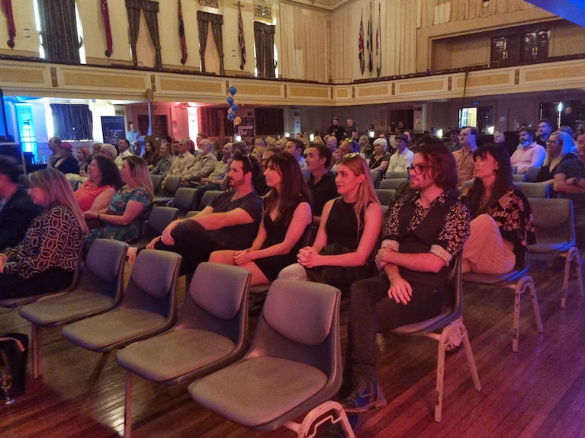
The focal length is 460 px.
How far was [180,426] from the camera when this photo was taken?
83.5 inches

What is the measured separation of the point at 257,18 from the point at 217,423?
15.9 metres

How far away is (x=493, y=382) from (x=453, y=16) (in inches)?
615

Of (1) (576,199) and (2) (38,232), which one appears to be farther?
(1) (576,199)

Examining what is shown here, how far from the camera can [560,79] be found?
474 inches

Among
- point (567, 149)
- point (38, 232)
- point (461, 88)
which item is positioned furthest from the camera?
point (461, 88)

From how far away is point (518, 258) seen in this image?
9.29ft

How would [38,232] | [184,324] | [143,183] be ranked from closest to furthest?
[184,324], [38,232], [143,183]

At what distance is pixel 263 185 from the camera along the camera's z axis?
4378 millimetres

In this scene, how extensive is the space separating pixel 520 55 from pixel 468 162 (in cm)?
1206

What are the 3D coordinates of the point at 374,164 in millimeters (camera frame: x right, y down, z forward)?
(1287, -868, 7346)

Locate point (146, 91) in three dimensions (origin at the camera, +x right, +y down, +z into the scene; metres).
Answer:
(-3.79, -3.31, 11.97)

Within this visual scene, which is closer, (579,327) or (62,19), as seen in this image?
(579,327)

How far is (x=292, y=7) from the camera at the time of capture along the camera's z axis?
16.8 meters

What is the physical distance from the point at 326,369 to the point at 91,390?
4.76ft

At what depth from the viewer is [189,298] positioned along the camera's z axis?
2186mm

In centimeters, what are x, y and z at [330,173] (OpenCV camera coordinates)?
(32, -38, 390)

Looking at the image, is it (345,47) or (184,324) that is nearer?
(184,324)

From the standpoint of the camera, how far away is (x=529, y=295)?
3703 mm

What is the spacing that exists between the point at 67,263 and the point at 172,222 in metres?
0.76

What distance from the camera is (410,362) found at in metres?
2.70

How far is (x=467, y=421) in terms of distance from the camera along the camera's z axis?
83.2 inches

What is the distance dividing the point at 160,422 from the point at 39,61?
10349mm
